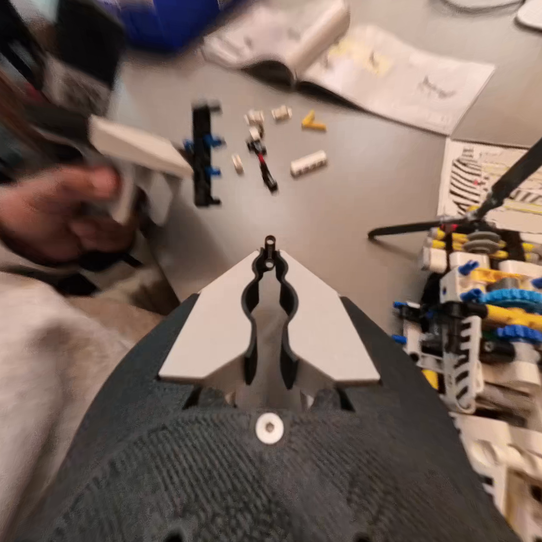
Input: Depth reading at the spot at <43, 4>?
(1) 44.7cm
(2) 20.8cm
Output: 1
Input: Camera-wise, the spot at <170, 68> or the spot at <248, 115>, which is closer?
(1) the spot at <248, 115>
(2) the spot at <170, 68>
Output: 1
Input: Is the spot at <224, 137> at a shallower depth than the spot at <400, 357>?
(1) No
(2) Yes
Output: 1
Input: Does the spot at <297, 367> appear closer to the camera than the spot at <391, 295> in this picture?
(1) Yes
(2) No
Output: 1
